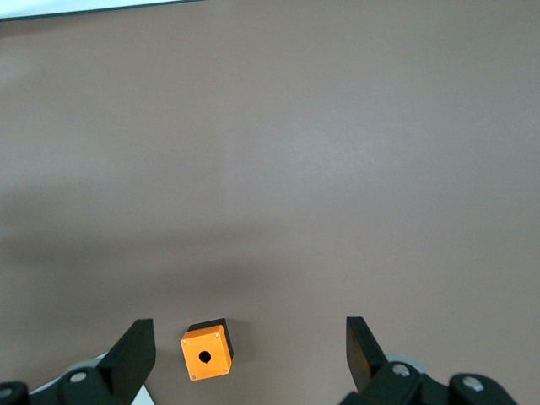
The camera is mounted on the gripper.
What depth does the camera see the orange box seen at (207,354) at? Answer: Roughly 59.0cm.
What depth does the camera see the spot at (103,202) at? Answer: Roughly 63.0cm.
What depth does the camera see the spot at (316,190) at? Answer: Roughly 61.6cm.
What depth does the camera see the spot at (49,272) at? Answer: Roughly 64.3cm.
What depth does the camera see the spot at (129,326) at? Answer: Roughly 64.6cm.
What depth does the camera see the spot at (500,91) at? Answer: Roughly 59.2cm.
